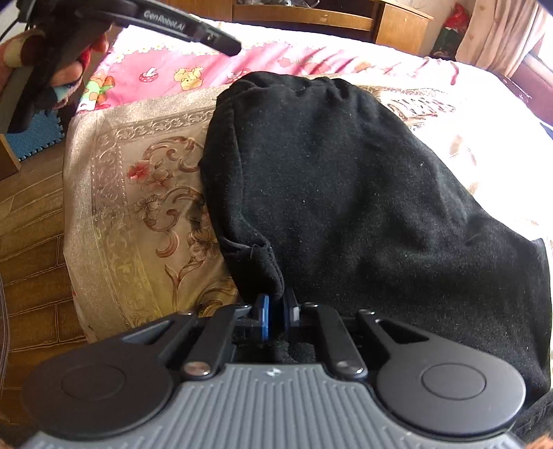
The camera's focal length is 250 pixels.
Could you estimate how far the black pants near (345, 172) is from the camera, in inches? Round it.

About 7 in

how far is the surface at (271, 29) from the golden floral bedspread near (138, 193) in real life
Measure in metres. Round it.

About 0.47 m

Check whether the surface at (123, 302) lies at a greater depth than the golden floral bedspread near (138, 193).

Nope

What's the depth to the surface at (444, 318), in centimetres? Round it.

About 13 cm

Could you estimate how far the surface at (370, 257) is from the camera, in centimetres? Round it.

About 15 cm

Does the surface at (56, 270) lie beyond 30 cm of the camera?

Yep

